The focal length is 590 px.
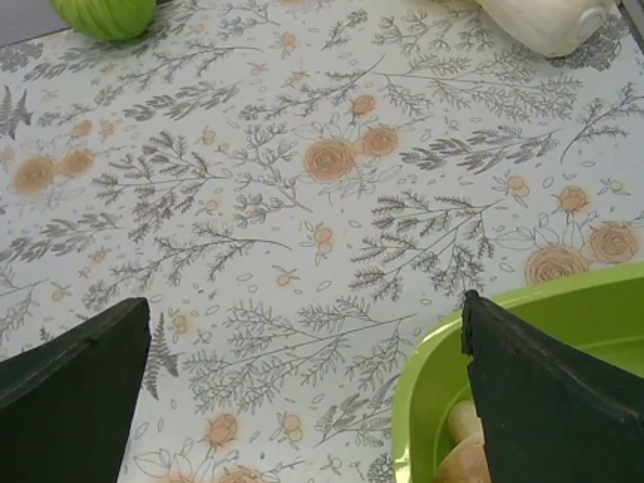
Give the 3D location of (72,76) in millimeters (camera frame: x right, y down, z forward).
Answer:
(-239, -158, 550)

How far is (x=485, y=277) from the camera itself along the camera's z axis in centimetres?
37.8

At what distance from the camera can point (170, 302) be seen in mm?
416

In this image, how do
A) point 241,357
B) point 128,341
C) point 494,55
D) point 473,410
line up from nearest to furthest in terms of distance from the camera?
point 128,341, point 473,410, point 241,357, point 494,55

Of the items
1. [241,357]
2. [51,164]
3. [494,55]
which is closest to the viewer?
[241,357]

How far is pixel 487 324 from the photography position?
131 millimetres

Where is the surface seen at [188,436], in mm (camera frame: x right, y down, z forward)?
(-85, 123, 368)

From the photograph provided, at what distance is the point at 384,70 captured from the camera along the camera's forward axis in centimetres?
47.5

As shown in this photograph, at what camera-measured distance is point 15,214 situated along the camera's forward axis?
48.4 centimetres

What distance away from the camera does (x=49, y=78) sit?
55.7cm

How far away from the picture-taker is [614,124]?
412mm

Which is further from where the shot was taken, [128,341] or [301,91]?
[301,91]

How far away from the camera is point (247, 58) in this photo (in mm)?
513

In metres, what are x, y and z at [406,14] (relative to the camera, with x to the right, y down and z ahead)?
(0.073, -0.196, 0.500)

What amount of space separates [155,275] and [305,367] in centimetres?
13.6

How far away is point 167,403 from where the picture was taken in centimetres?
38.1

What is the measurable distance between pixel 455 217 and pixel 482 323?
27.6 cm

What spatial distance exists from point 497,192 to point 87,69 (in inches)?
15.68

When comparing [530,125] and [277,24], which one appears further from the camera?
[277,24]

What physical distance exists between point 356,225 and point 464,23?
20.5cm

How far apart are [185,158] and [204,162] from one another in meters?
0.018

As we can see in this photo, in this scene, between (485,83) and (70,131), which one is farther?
(70,131)

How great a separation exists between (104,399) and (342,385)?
0.852 ft
